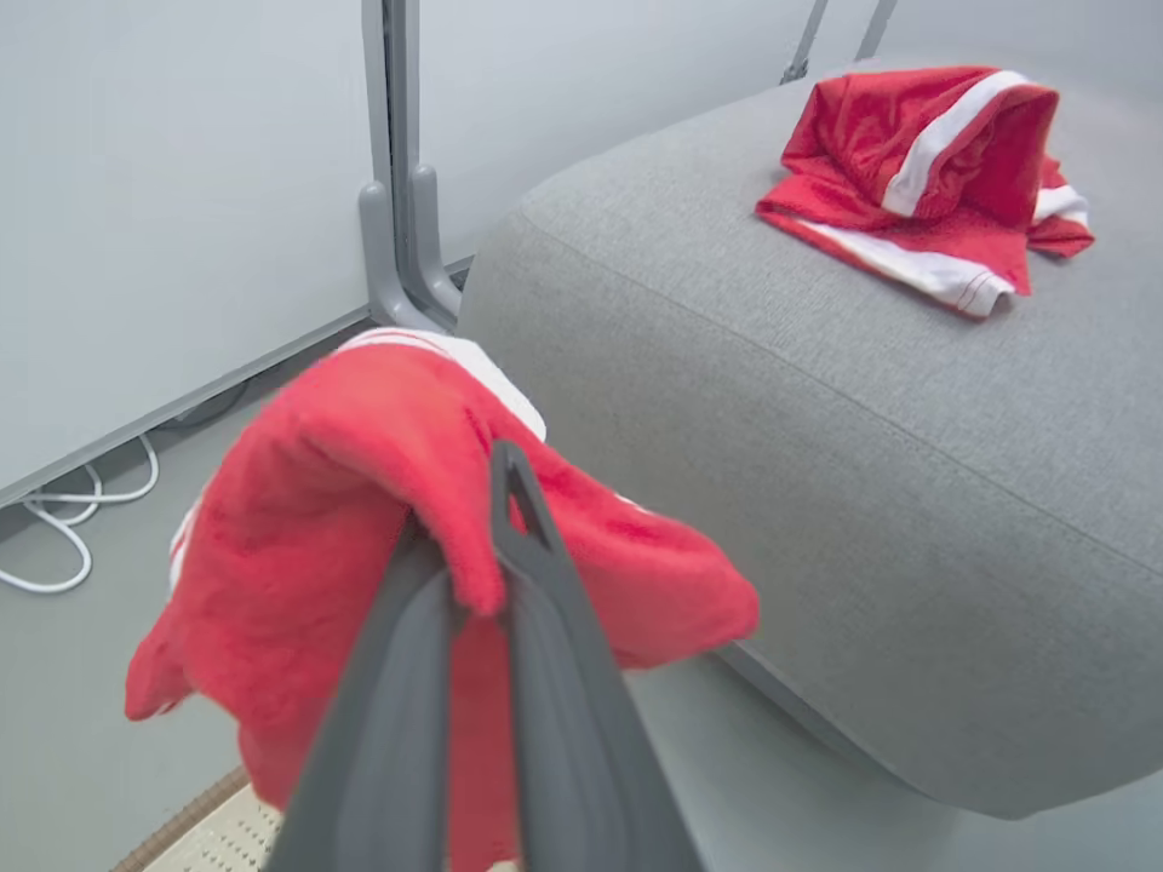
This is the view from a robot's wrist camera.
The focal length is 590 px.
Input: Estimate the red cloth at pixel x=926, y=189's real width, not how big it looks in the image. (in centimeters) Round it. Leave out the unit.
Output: 13
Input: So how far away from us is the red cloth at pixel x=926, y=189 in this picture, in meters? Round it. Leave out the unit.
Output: 0.35
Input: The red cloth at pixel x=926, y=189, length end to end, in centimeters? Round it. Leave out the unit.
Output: 21
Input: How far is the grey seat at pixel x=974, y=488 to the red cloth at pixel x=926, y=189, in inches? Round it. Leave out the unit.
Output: 7
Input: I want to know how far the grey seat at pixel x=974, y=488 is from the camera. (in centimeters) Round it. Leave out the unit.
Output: 30
